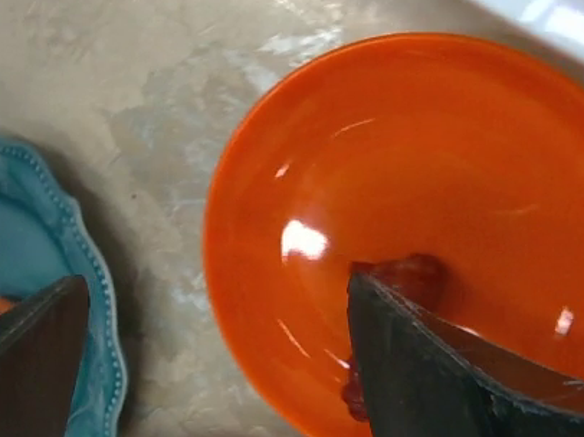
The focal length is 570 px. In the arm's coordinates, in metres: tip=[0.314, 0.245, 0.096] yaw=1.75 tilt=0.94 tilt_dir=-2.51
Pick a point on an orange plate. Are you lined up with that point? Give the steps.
Orange plate: at (446, 145)
Where the gripper would land if it went straight down: (320, 254)
Error right in the image ≈ 0.045 m
Error up in the image ≈ 0.040 m
Image right, in the arm's axes = (cos(yaw), sin(yaw)) = (cos(1.75), sin(1.75)) = (-0.178, 0.984)
Image up, in the arm's axes = (-sin(yaw), cos(yaw)) = (-0.984, -0.178)
Move = error right · image right + error up · image up = 0.045 · (-0.178, 0.984) + 0.040 · (-0.984, -0.178) = (-0.047, 0.037) m
Target = tip + move = (0.314, 0.245) + (-0.047, 0.037) = (0.267, 0.282) m
Length of the move = √((-0.047)² + 0.037²) = 0.060 m
Lined up (within 0.02 m)? 0.060 ≥ 0.02, so no
